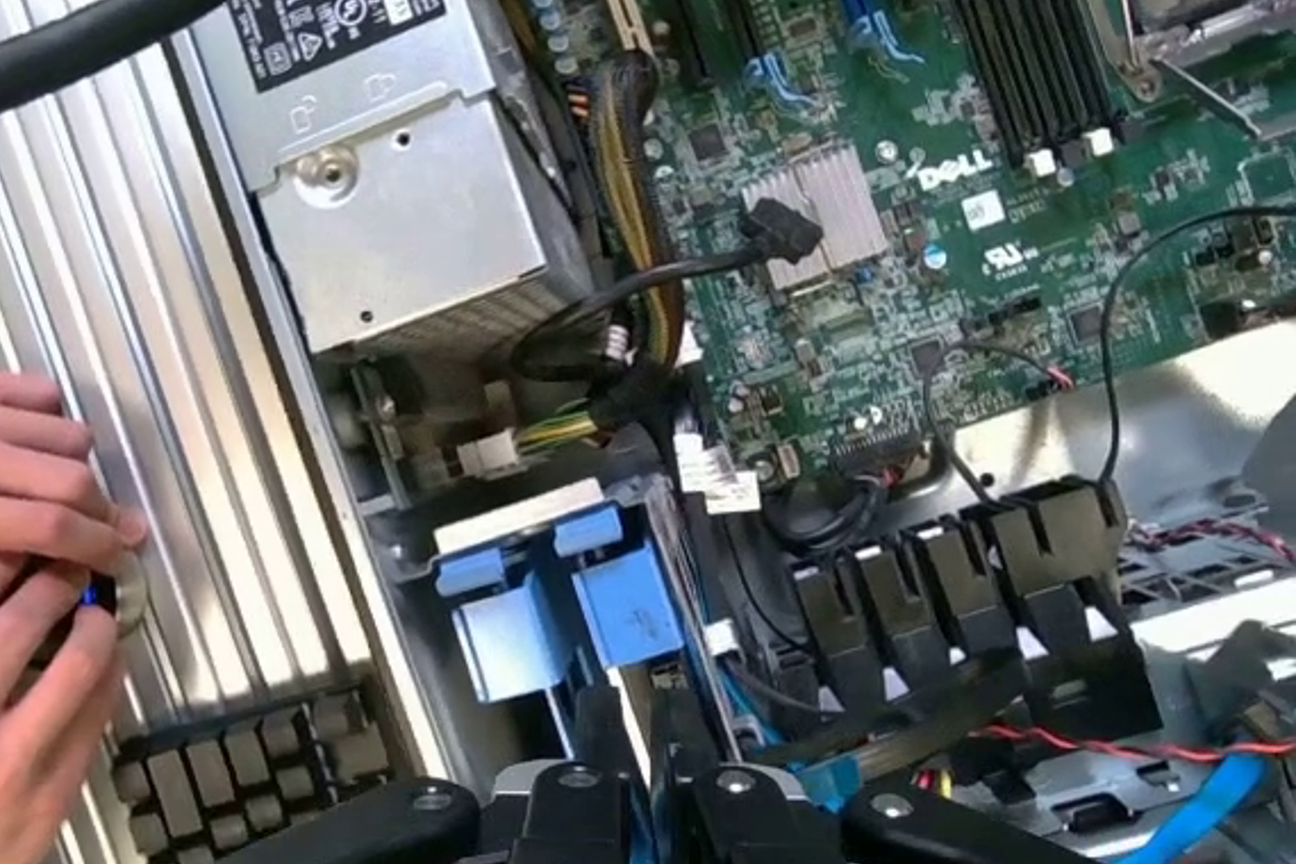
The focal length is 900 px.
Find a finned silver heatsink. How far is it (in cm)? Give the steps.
Pixel: (824, 185)
Edges: (795, 159), (834, 270)
Size in the image = √((834 - 795)² + (270 - 159)²) = 118 px
Real size ≈ 4.5 cm
Distance from the camera = focal length · real size / size in the image = 900 · 4.5 / 118 = 34.3 cm
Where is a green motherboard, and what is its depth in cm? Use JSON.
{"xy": [1006, 251], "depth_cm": 33.6}
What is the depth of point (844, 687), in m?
0.274
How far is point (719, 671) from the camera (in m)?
0.275
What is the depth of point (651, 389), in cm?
28.8
